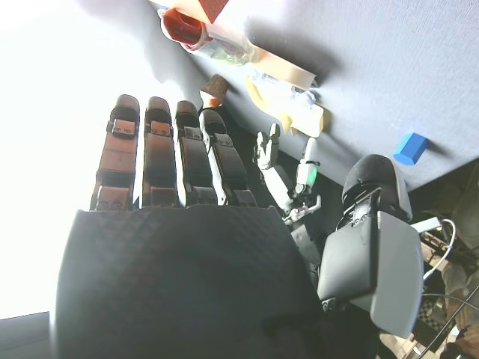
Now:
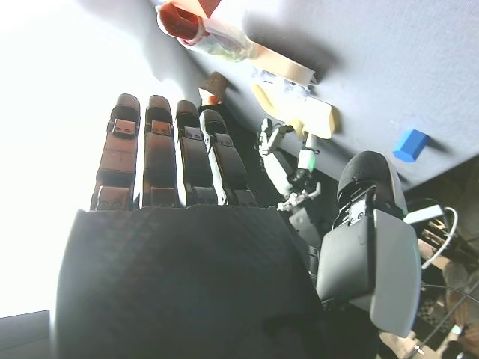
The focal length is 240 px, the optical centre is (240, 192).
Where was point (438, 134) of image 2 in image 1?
[438, 137]
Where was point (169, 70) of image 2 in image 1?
[170, 72]
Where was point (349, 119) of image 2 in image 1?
[348, 122]
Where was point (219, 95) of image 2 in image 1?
[220, 97]
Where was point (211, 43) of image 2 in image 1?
[214, 47]
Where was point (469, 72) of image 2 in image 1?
[469, 77]
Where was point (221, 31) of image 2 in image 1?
[224, 36]
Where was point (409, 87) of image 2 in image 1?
[410, 91]
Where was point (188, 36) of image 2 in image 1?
[192, 41]
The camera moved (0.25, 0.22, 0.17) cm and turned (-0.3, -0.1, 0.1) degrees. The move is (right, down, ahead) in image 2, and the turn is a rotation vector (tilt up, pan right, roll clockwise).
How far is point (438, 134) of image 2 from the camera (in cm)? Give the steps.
In image 1: (438, 137)
Lens distortion: too large to triangulate
Depth by eye ≈ 30.6 cm
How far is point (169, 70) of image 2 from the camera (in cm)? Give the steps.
In image 1: (170, 72)
Lens distortion: small
Corrected for the turn = (170, 72) rotated by (0.3, 0.1, -0.1) degrees = (170, 71)
Parallax in x = 170 − 169 = 1 px, too small to triangulate
Depth by eye ≈ 58.6 cm
